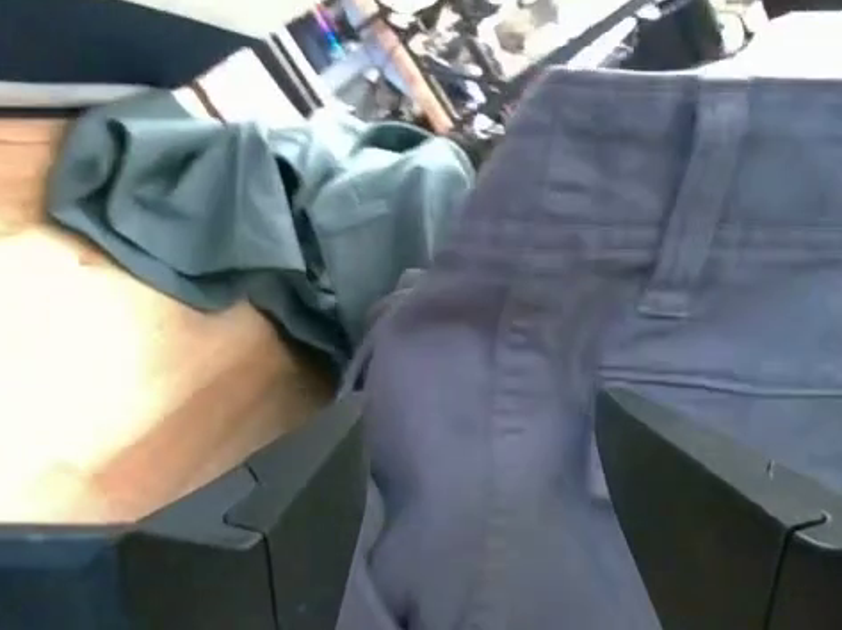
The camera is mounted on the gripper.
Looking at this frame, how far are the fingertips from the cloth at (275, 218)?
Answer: 0.253 meters
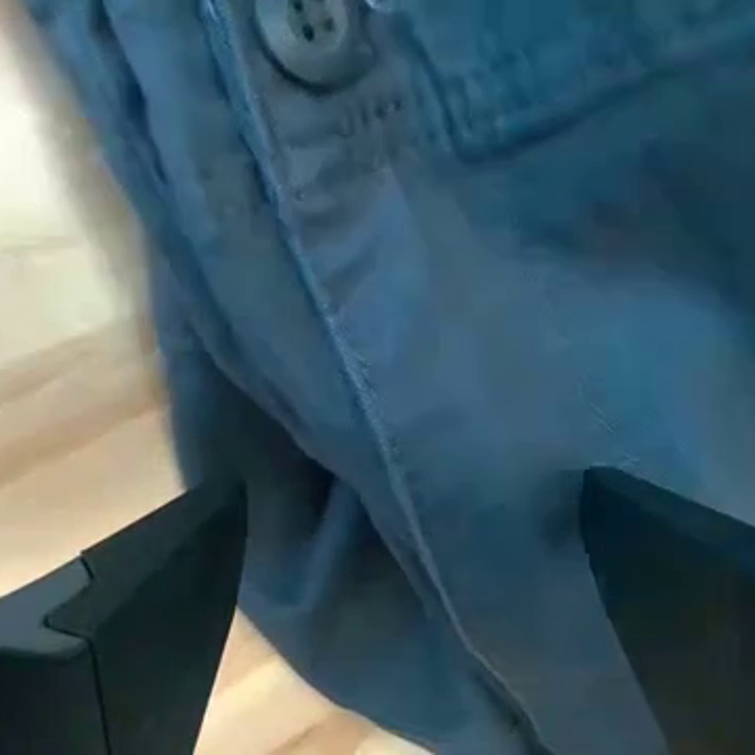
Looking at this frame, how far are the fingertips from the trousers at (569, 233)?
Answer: 0.056 meters
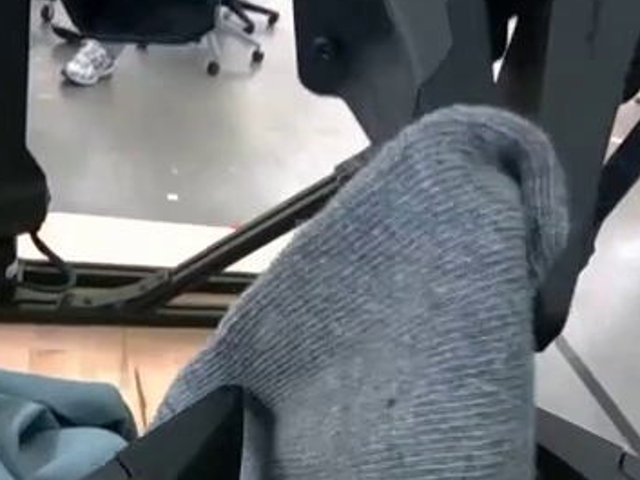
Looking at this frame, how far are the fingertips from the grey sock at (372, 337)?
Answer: 0.031 meters
